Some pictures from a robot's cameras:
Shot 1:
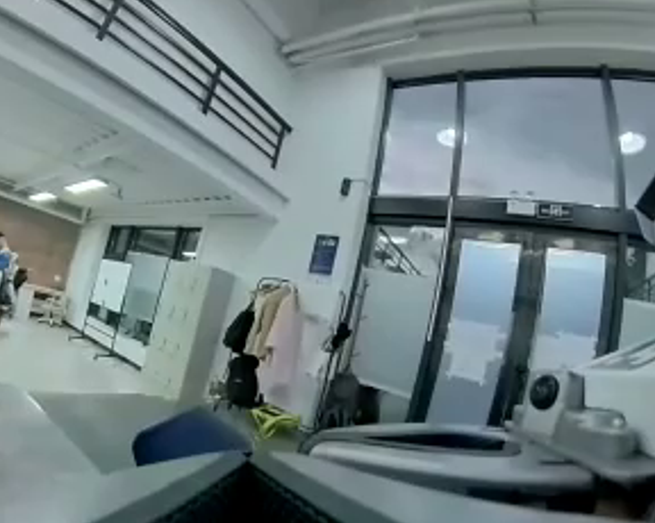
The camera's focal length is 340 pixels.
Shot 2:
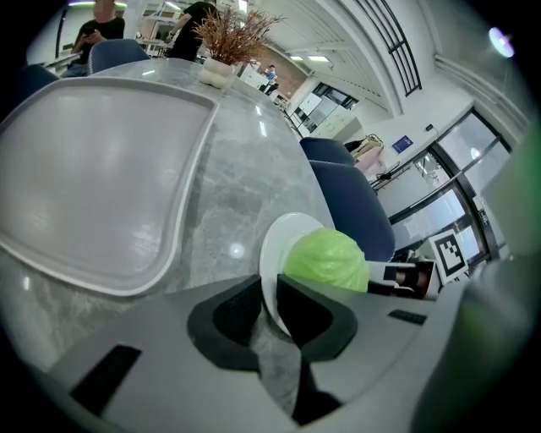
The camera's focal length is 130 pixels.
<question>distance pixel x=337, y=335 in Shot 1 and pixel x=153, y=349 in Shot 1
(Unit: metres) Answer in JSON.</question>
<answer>{"answer_m": 2.52}</answer>
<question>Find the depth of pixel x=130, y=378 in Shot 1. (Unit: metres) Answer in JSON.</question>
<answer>{"answer_m": 3.89}</answer>
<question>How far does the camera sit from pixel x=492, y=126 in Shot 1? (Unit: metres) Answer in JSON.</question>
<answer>{"answer_m": 3.76}</answer>
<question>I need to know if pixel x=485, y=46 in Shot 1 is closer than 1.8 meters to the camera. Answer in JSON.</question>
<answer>{"answer": false}</answer>
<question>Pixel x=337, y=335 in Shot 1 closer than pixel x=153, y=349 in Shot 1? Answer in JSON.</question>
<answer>{"answer": true}</answer>
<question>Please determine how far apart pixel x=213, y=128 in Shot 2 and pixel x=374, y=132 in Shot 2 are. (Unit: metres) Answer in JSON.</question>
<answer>{"answer_m": 4.11}</answer>
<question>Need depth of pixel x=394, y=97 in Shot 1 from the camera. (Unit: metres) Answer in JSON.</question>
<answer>{"answer_m": 4.40}</answer>
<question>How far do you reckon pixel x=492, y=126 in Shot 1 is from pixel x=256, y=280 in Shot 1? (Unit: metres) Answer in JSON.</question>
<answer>{"answer_m": 3.27}</answer>
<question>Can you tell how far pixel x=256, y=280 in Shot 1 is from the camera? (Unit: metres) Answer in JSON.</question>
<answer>{"answer_m": 4.18}</answer>
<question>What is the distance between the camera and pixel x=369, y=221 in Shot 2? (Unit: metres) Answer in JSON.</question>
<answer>{"answer_m": 0.25}</answer>
